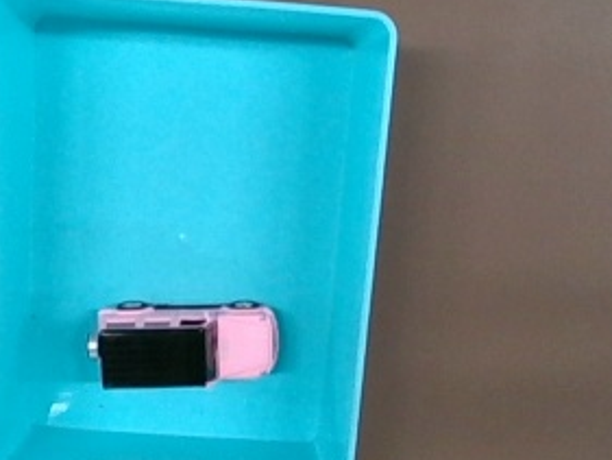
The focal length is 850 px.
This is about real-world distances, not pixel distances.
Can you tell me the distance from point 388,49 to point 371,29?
3.3cm

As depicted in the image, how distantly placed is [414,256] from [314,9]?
20.8 centimetres

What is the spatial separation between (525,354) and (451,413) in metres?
0.070

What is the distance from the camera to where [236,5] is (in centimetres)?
48.7

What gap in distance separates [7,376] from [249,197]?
20.9cm

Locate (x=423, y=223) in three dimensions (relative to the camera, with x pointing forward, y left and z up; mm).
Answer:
(609, -84, 4)

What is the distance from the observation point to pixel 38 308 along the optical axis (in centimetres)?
60.2

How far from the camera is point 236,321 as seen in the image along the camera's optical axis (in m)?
0.582

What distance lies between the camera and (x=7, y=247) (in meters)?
0.546

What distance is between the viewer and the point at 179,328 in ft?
1.841

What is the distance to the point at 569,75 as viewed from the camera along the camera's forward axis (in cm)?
59.8

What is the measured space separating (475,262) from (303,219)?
0.424 feet

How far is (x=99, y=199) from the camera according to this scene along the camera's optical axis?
0.592 m

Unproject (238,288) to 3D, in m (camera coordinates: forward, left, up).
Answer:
(0.608, 0.049, -0.043)

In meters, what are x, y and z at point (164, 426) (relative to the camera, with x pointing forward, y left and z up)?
(0.621, 0.106, -0.146)

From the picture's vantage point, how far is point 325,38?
1.877 ft

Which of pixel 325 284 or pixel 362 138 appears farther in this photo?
pixel 325 284

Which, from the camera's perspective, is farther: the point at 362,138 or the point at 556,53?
the point at 556,53

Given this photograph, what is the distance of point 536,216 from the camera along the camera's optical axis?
614 millimetres

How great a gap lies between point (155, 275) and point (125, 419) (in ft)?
0.369

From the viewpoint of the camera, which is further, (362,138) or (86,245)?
(86,245)
